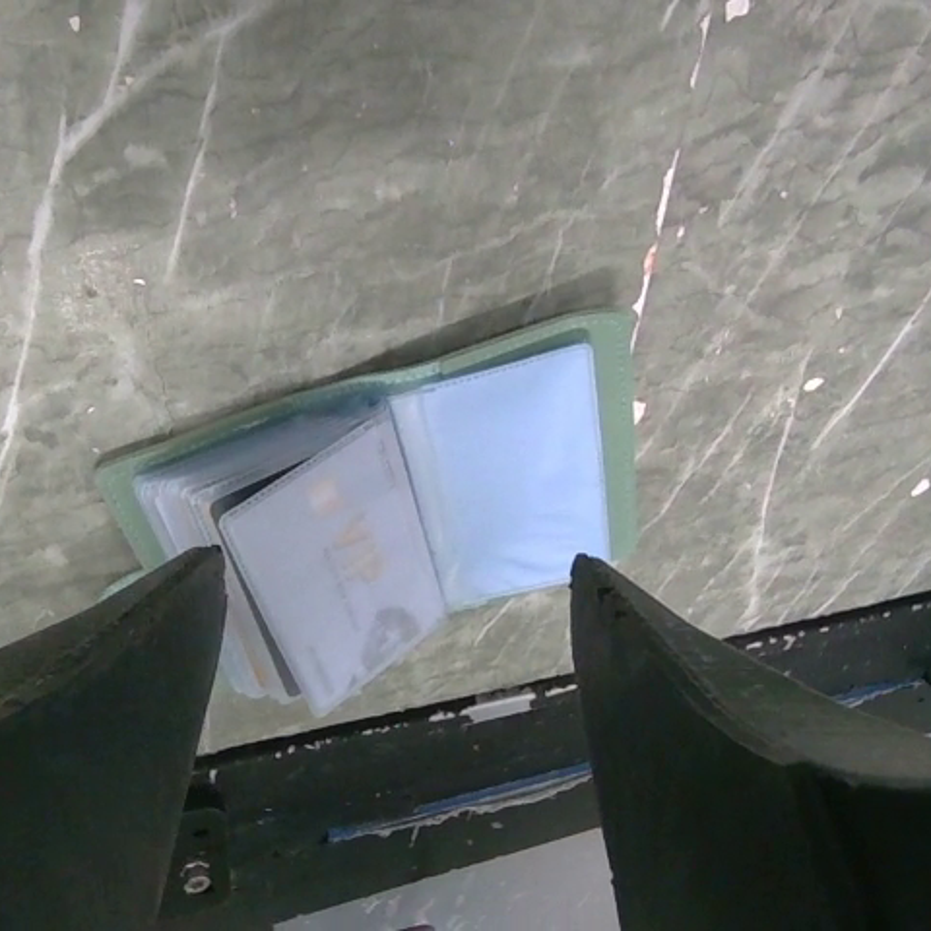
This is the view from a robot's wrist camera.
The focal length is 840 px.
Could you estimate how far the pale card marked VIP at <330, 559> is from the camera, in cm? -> 24.6
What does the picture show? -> An open green card holder with clear sleeves and cards lies on a grey-green marbled surface, between two dark gripper fingers.
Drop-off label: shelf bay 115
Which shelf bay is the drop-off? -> Bay 115
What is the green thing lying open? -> It is a card holder with plastic sleeves.
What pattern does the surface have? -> Marbled, with pale veins
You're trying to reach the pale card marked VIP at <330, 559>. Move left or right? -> left
